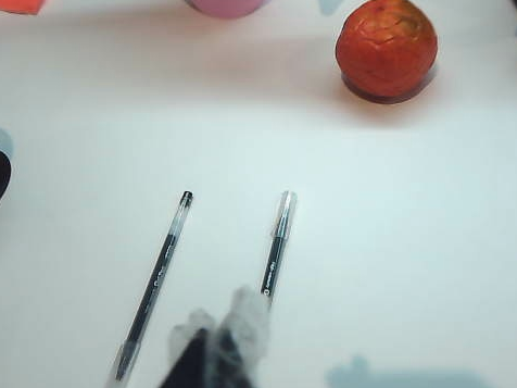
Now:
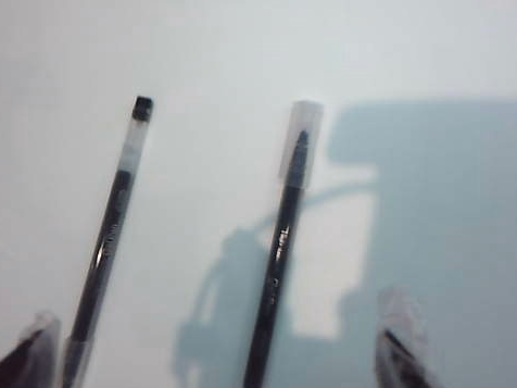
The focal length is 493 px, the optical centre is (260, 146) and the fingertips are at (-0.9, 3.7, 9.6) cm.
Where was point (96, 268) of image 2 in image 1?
[149, 294]
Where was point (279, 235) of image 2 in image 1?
[270, 264]
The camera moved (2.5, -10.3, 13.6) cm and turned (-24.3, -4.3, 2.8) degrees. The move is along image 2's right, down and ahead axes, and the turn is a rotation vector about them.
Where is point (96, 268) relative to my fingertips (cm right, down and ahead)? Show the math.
Match in image 1: (149, 294)
Lens distortion: small
With the camera's turn undone = (149, 294) rotated by (24.3, 4.3, -2.8) degrees = (193, 84)
Parallax in y = 84 - 268 = -184 px
Pixels from centre = 84 - 146 = -62 px
Depth = (focal length * move down - pixels from centre * move ahead) / parallax = (493 * (-10.3) - (-62) * 13.6) / (-184) = (-5077.9 - (-843.2)) / (-184) = -4234.7 / (-184) = 23.0 cm
Right of the camera = (x - centre x) * depth / focal length = (96 - 260) * 23.0 / 493 = -7.7 cm
Down from the camera = (y - centre y) * depth / focal length = (268 - 146) * 23.0 / 493 = 5.7 cm
From the fingertips = (right, down, depth) - fingertips = (-7.7, 5.7, 23.0) - (-0.9, 3.7, 9.6) = (-6.8, 2.0, 13.4) cm
Would the fingertips close on that exact spot? no
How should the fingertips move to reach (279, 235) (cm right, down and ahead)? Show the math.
Match in image 1: (270, 264)
Lens distortion: small
With the camera's turn undone = (270, 264) rotated by (24.3, 4.3, -2.8) degrees = (308, 50)
Parallax in y = 50 - 235 = -185 px
Pixels from centre = 50 - 146 = -96 px
Depth = (focal length * move down - pixels from centre * move ahead) / parallax = (493 * (-10.3) - (-96) * 13.6) / (-185) = (-5077.9 - (-1305.6)) / (-185) = -3772.3 / (-185) = 20.4 cm
Right of the camera = (x - centre x) * depth / focal length = (279 - 260) * 20.4 / 493 = 0.8 cm
Down from the camera = (y - centre y) * depth / focal length = (235 - 146) * 20.4 / 493 = 3.7 cm
From the fingertips = (right, down, depth) - fingertips = (0.8, 3.7, 20.4) - (-0.9, 3.7, 9.6) = (1.7, 0.0, 10.8) cm
Would the fingertips close on that exact spot? no
